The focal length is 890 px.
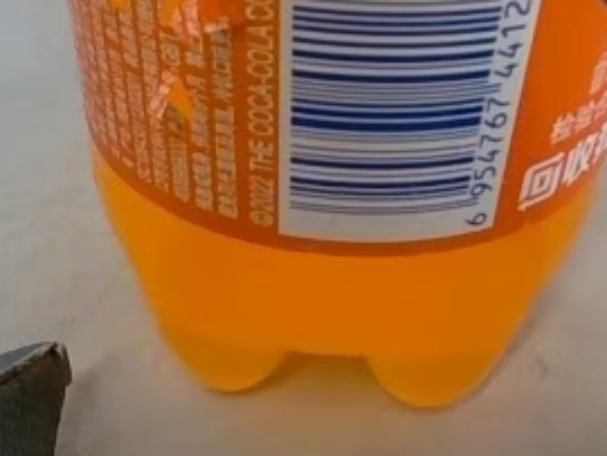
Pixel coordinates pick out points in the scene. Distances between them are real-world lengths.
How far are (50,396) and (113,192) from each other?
2.4 cm

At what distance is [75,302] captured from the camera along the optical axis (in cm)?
12.0

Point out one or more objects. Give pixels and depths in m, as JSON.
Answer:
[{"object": "bottle", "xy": [354, 77], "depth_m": 0.079}]

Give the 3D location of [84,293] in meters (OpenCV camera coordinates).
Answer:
(-0.030, 0.009, 0.121)

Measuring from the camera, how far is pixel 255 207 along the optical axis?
0.293ft

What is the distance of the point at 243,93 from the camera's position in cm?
8.2

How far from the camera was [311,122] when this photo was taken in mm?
82

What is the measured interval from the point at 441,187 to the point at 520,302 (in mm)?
22

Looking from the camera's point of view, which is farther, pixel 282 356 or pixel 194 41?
pixel 282 356

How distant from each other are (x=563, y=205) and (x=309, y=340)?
0.031 m

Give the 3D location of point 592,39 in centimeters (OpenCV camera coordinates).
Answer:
(2.6, -1.7, 8.2)

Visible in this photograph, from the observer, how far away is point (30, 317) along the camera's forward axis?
11.6 cm

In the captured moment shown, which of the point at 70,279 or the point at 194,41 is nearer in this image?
the point at 194,41

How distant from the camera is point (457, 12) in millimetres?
76

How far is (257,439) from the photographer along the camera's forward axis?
10.5cm

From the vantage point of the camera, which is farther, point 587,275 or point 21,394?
point 587,275

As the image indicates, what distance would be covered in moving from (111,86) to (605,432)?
0.071 meters

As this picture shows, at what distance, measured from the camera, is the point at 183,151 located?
89mm
